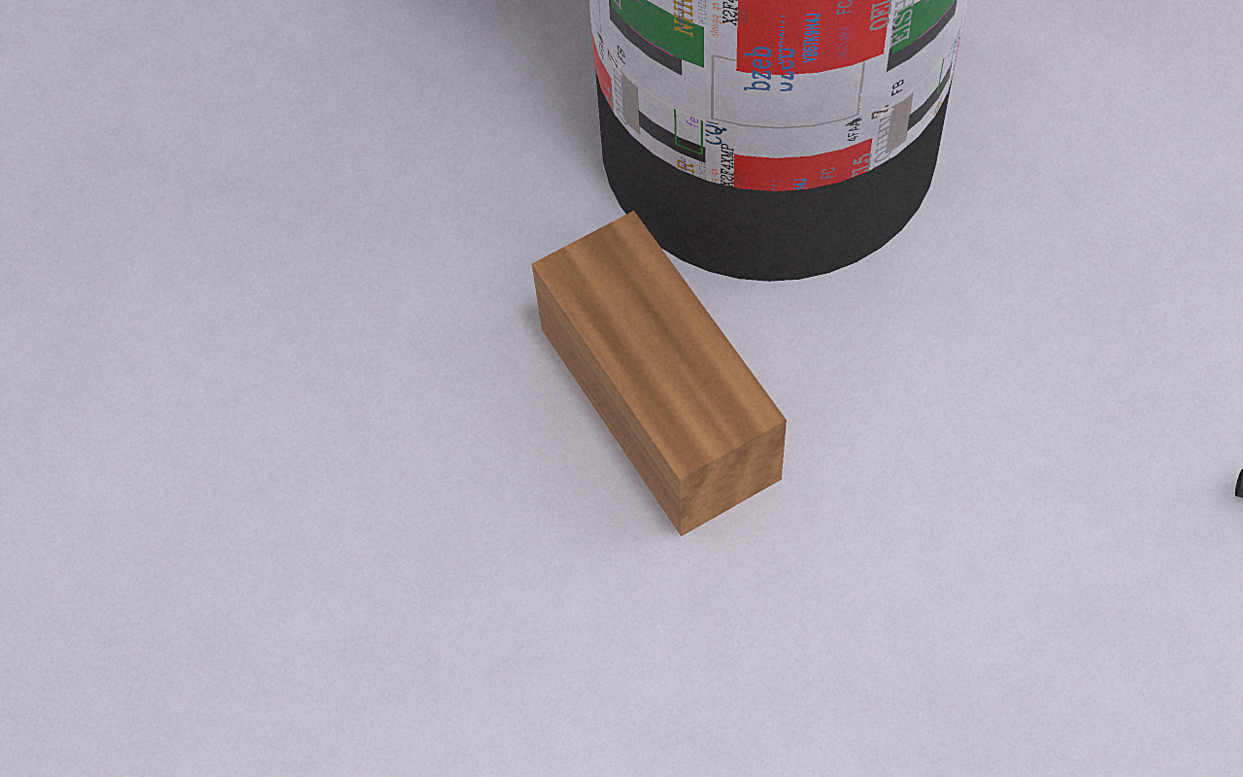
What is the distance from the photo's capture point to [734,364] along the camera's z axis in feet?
1.398

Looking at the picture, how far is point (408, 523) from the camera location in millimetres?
444

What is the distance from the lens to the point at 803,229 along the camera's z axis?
0.452 m

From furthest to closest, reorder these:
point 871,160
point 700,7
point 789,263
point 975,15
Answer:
point 975,15, point 789,263, point 871,160, point 700,7

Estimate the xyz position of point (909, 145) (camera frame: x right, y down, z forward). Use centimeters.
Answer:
(6.8, -5.7, 44.3)

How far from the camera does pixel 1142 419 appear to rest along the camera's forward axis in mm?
450

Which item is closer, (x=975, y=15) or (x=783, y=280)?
(x=783, y=280)

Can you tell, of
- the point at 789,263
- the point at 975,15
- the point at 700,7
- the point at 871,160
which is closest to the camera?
the point at 700,7

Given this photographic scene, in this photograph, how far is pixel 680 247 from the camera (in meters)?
0.471

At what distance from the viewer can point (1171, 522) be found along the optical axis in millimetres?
437

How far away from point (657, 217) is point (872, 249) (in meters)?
0.055

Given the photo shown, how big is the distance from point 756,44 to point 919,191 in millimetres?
96

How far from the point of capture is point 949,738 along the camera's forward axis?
41.4cm

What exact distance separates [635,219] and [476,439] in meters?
0.065

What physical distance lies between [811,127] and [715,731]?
0.136 metres

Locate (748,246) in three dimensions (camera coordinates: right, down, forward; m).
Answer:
(0.031, -0.035, 0.459)

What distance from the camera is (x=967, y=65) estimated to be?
1.647ft

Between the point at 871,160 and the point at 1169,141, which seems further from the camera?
the point at 1169,141

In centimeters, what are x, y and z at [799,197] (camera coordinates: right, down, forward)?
(4.2, -4.5, 44.0)

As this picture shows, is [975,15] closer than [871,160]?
No

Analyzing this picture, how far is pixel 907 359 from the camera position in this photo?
0.460m

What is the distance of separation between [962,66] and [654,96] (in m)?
0.117

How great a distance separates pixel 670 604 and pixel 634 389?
5.1 centimetres
